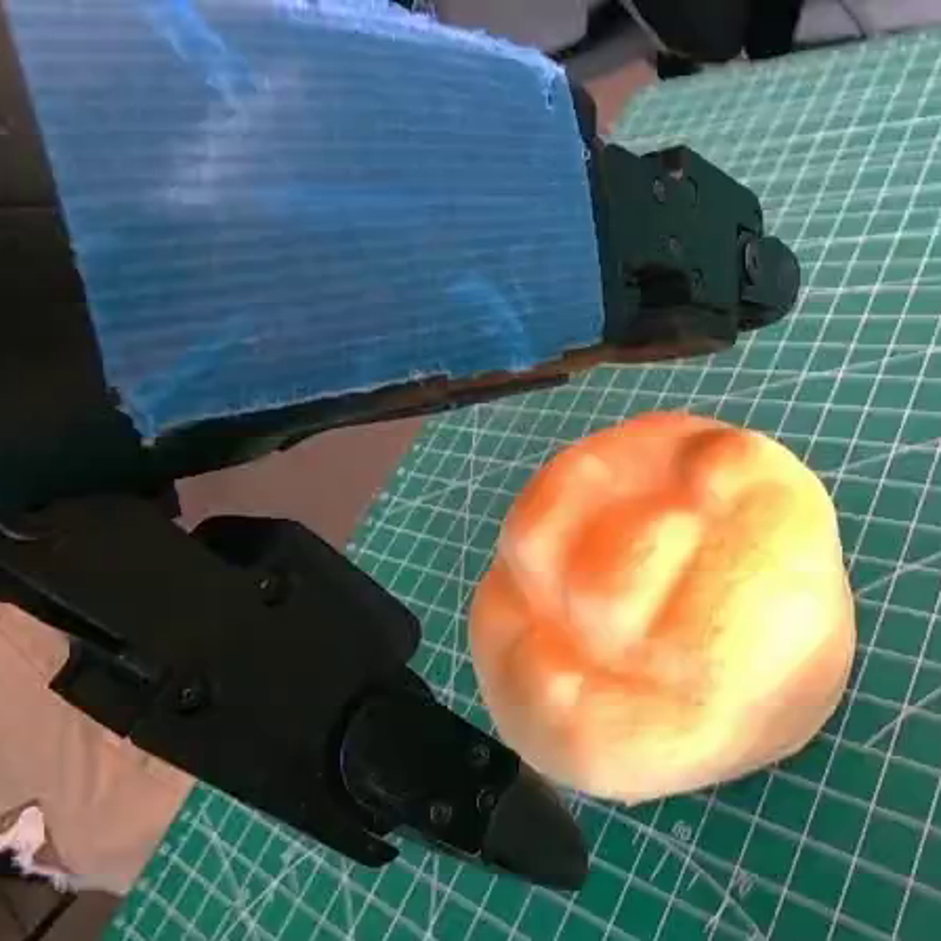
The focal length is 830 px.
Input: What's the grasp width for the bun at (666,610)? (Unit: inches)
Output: 2.9 inches wide.
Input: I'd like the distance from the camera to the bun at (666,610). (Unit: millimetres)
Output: Roughly 141 millimetres from the viewpoint.
